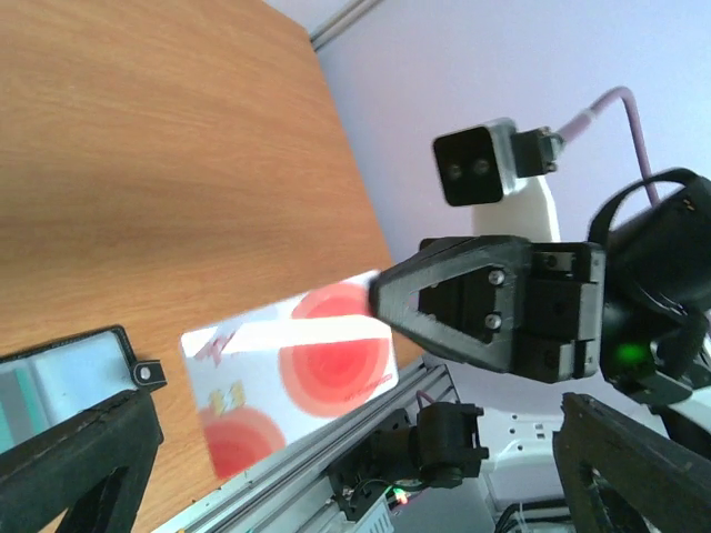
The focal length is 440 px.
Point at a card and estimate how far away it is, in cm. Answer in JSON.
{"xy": [274, 371], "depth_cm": 15.8}
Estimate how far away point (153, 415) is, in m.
0.10
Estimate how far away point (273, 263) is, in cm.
55.0
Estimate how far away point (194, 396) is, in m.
0.14
